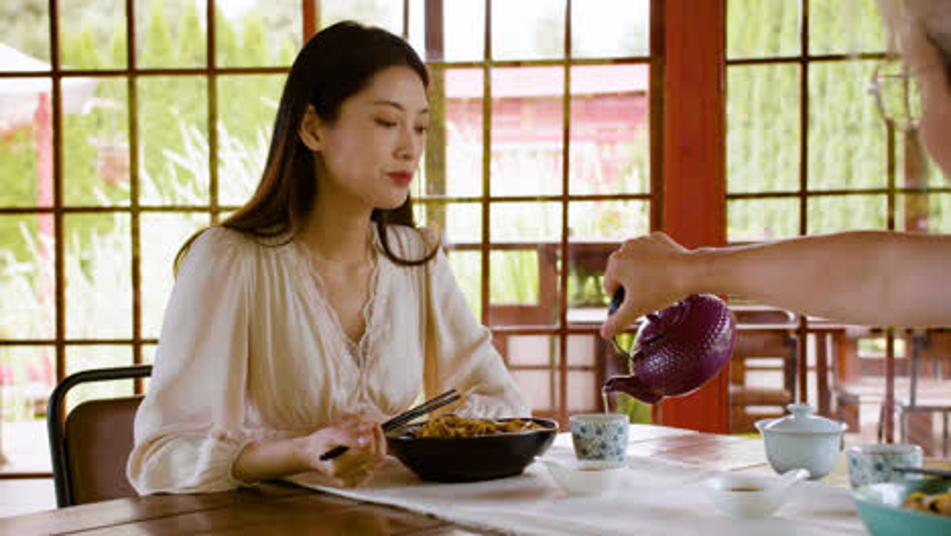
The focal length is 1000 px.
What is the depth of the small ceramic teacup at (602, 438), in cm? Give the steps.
Opposite edges: (570, 436), (629, 436)
Actual size: about 8.2 cm
Size in pixels = 629 - 570 = 59 px
Distance from the camera = focal length * actual size / size in pixels = 1000 * 8.2 / 59 = 139.0 cm
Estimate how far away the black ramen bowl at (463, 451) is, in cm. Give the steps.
Opposite edges: (388, 442), (556, 435)
Actual size: about 21.8 cm
Size in pixels = sqrt((556 - 388)^2 + (442 - 435)^2) = 168 px
Distance from the camera = focal length * actual size / size in pixels = 1000 * 21.8 / 168 = 129.8 cm
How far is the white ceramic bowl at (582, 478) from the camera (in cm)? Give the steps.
Opposite edges: (543, 464), (622, 470)
Actual size: about 9.6 cm
Size in pixels = sqrt((622 - 543)^2 + (470 - 464)^2) = 79 px
Distance from the camera = focal length * actual size / size in pixels = 1000 * 9.6 / 79 = 121.5 cm
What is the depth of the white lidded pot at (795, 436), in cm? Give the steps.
Opposite edges: (755, 426), (846, 426)
Actual size: about 12.3 cm
Size in pixels = 846 - 755 = 91 px
Distance from the camera = focal length * actual size / size in pixels = 1000 * 12.3 / 91 = 135.2 cm
